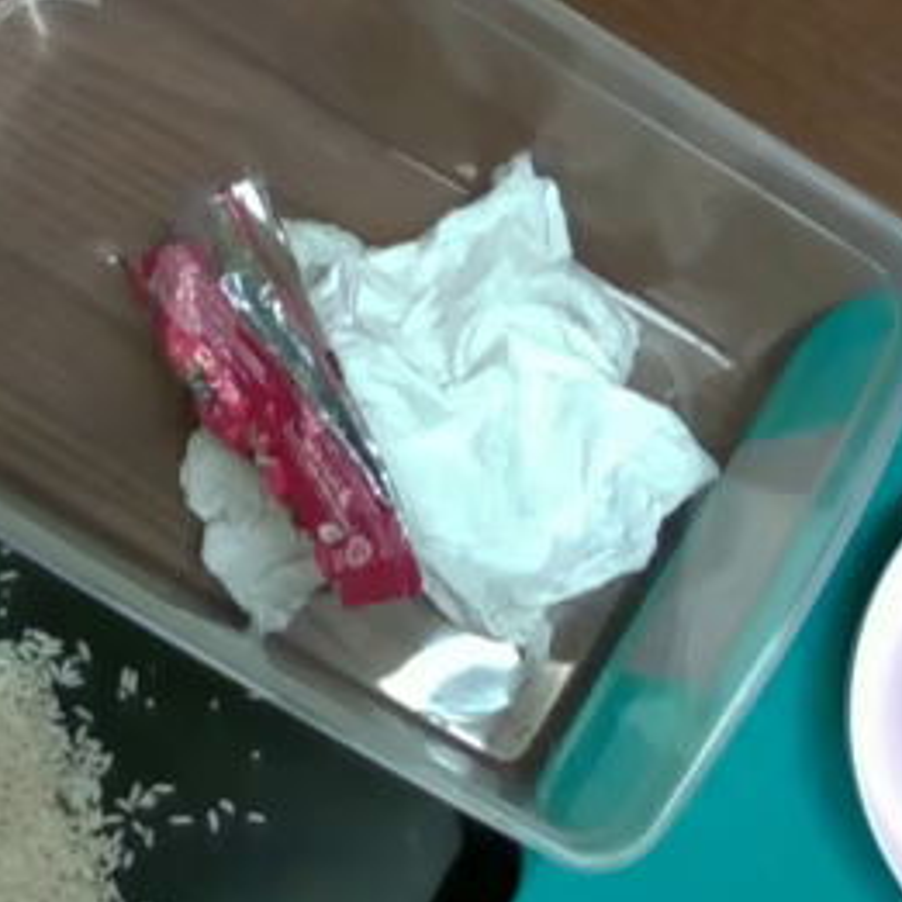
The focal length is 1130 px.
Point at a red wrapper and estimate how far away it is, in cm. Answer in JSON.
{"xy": [219, 274], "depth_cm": 32.3}
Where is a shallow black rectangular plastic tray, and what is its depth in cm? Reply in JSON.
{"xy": [371, 879], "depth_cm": 36.2}
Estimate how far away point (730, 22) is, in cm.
39.5
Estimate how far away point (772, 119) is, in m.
0.393
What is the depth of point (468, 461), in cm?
34.3
